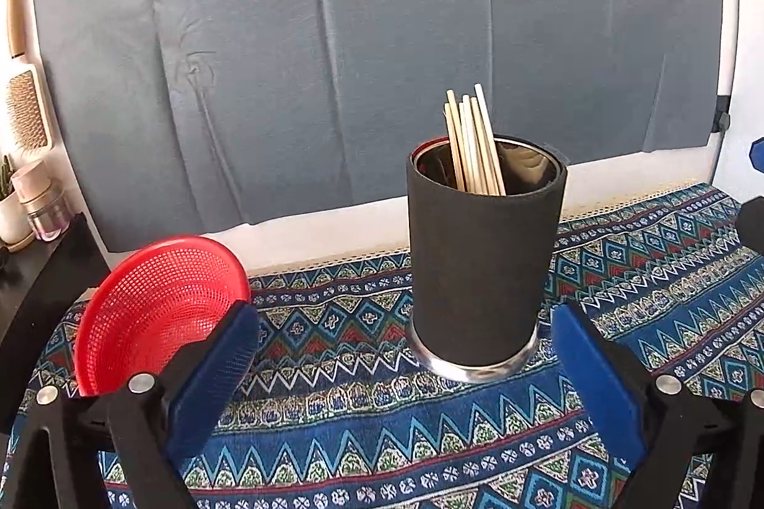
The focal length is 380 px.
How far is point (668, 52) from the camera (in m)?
0.53
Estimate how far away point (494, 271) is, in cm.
23.0
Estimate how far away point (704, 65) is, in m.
0.57
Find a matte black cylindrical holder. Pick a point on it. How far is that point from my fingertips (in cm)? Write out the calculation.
Where the fingertips would meet: pixel (402, 298), depth ≈ 13.1 cm
Matte black cylindrical holder: pixel (482, 252), depth ≈ 22.4 cm
Forward = object depth - fingertip depth = 22.4 - 13.1 = 9.3 cm
Right of the fingertips ≈ 4.7 cm
Down from the fingertips ≈ -0.3 cm
Distance = sqrt(forward^2 + right^2 + down^2) = sqrt(9.3^2 + 4.7^2 + (-0.3)^2) = 10.4 cm
